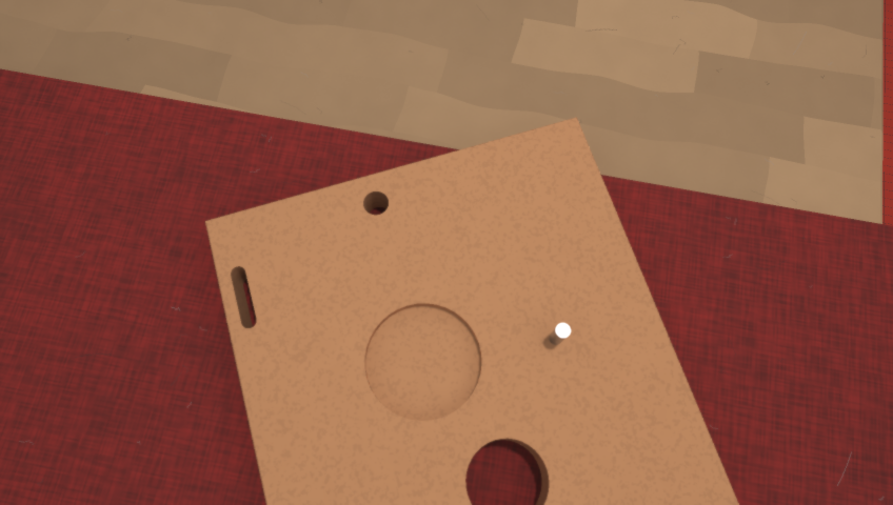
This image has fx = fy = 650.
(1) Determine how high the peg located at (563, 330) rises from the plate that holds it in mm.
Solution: 16
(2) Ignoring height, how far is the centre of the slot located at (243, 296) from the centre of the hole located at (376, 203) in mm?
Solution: 64
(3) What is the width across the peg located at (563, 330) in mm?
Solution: 5
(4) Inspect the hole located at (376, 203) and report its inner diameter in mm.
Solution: 10
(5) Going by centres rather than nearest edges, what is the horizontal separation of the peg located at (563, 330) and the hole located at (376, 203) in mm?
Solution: 90
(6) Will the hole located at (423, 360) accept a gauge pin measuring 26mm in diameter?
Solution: Yes
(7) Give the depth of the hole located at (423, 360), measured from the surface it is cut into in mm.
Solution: 4
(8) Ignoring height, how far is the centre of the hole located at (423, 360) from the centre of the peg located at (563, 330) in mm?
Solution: 52
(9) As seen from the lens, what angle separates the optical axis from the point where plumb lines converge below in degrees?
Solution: 18
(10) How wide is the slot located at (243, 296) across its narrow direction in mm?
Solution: 6
